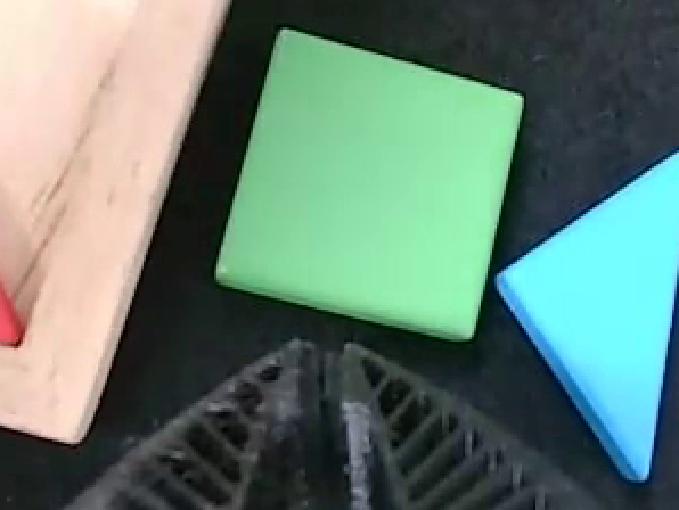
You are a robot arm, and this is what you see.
the depth at point x=51, y=310? Roughly is fine.
Answer:
The camera is 14 cm from point x=51, y=310.
What's the camera's distance to the green square at x=372, y=183? Roughly is fine.
Answer:
Its depth is about 14 cm.
Tell me the distance from the viewpoint to point x=543, y=35. Roughly is fine.
Answer:
About 16 cm.
Judging from the image, how far is point x=538, y=151 from the green square at x=372, y=183? Roughly is fine.
Answer:
I'd say 3 cm.
